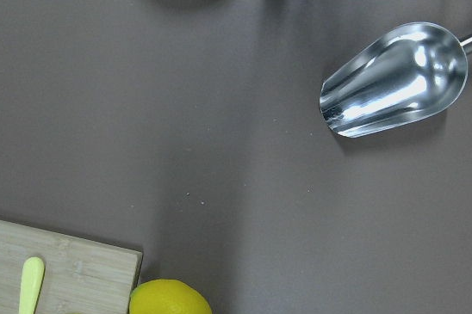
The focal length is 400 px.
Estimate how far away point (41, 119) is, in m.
0.461
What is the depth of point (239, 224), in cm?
43.7
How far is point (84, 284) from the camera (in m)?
0.425
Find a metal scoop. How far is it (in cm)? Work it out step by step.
Location: (409, 76)
Edge pixels: (412, 23), (441, 110)
Size in the image = sqrt((441 - 412)^2 + (110 - 23)^2) = 92 px
Actual size ≈ 9.3 cm
Distance = focal length * actual size / size in the image = 400 * 9.3 / 92 = 40.4 cm
